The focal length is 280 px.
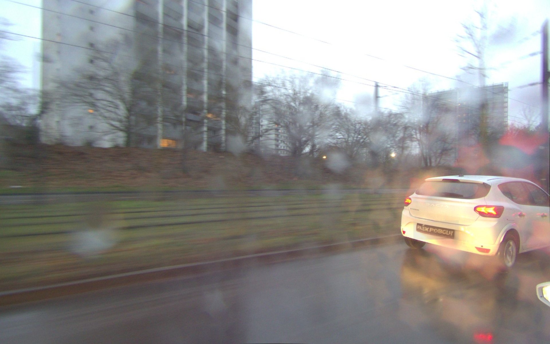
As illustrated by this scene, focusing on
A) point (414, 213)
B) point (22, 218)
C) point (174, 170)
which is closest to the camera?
point (414, 213)

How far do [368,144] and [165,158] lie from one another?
32.2 meters

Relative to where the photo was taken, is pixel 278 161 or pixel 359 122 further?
pixel 359 122

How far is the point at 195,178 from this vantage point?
24.8 metres

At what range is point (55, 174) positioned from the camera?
65.9ft

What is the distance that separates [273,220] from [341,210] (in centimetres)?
354

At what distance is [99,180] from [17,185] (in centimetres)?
446

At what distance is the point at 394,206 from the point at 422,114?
72.9ft

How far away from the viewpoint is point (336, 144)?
42.5 m

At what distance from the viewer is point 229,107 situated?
225 inches

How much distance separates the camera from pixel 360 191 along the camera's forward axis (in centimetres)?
2138

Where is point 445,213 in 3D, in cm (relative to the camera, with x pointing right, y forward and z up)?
(253, 423, -57)

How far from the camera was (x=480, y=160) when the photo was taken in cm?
1077

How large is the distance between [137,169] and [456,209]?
941 inches

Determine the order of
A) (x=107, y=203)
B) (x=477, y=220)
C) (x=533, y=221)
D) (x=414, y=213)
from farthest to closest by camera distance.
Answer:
(x=107, y=203) > (x=533, y=221) > (x=414, y=213) > (x=477, y=220)

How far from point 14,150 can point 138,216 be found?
20.1 m

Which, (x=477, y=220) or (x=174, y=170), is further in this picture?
(x=174, y=170)

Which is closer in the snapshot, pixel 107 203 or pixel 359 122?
pixel 107 203

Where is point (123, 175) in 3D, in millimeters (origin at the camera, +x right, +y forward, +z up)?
(-12060, 22126, -69)

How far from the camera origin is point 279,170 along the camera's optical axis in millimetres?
30769

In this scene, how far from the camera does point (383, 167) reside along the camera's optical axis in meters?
40.1

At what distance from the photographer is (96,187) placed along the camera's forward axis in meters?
19.4

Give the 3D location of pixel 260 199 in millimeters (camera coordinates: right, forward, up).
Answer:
(-835, 14064, -1239)
